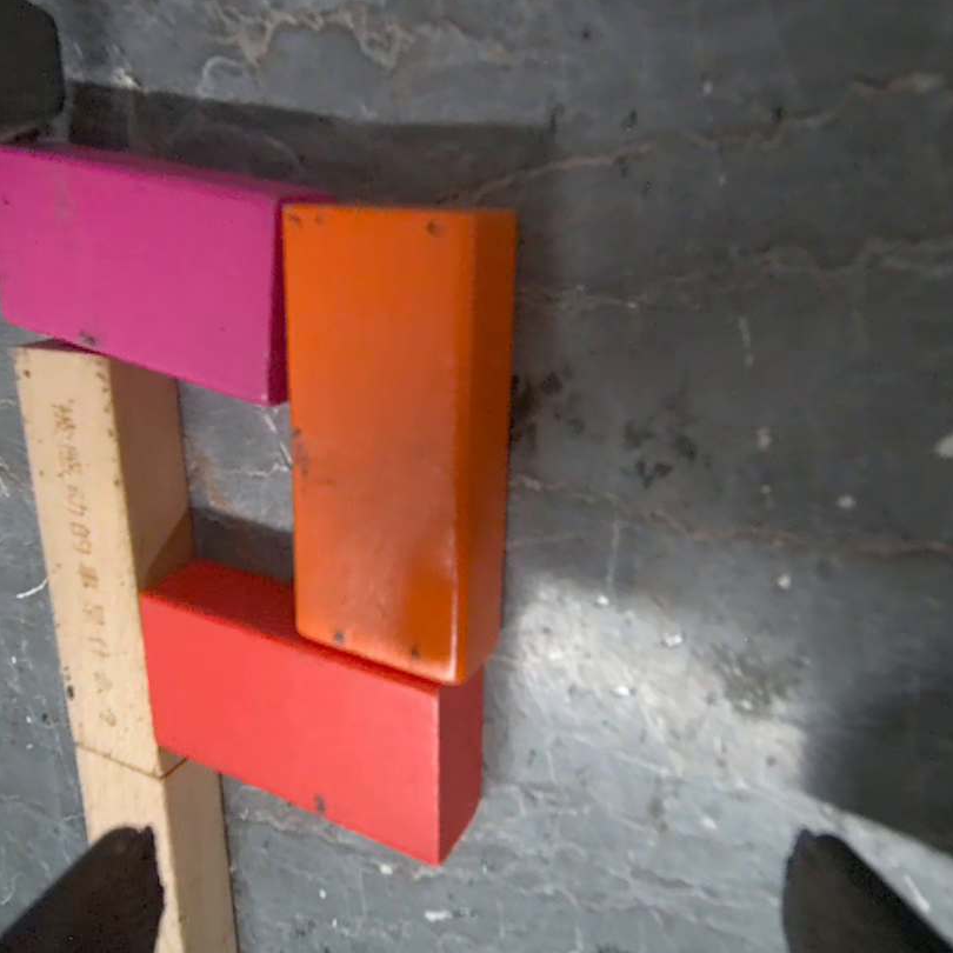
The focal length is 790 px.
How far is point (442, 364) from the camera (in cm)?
9.9
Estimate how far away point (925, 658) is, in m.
0.095
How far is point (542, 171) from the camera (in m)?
0.103
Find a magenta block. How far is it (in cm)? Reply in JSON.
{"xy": [140, 273], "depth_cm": 11.9}
